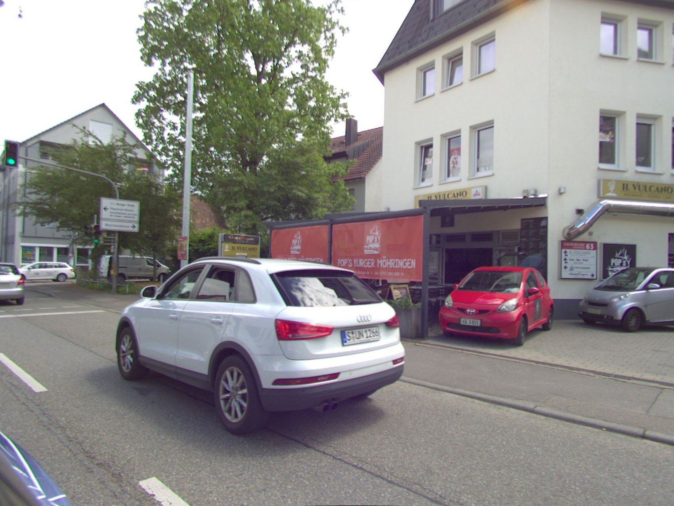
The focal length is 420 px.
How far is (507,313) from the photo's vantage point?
297 inches

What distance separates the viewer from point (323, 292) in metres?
5.23

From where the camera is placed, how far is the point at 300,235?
1257 centimetres

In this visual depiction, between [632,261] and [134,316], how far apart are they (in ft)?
47.4

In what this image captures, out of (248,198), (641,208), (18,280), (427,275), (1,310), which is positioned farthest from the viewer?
(248,198)

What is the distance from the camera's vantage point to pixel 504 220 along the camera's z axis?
12589 mm

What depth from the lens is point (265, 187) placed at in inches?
721

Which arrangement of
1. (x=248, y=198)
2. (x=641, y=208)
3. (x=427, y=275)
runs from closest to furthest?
1. (x=427, y=275)
2. (x=641, y=208)
3. (x=248, y=198)

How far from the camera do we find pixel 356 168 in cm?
2894

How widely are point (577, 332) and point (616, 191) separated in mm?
5028

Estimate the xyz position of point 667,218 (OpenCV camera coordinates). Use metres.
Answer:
(9.78, -1.00, 11.97)

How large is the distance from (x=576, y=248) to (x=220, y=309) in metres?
10.9

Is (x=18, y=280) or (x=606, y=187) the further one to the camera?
(x=18, y=280)

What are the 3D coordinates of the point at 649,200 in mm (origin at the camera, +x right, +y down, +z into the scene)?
(9096, -1476, 11807)

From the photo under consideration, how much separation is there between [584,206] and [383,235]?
21.0 feet

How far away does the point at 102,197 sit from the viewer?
69.2 feet

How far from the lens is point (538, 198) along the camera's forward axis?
11332 mm

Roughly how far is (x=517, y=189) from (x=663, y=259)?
4.68 meters

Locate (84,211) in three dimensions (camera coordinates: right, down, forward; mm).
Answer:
(-12042, -1946, 20682)

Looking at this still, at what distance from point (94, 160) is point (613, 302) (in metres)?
22.7

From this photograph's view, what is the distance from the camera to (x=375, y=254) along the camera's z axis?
988cm

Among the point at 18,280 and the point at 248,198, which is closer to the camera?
the point at 18,280
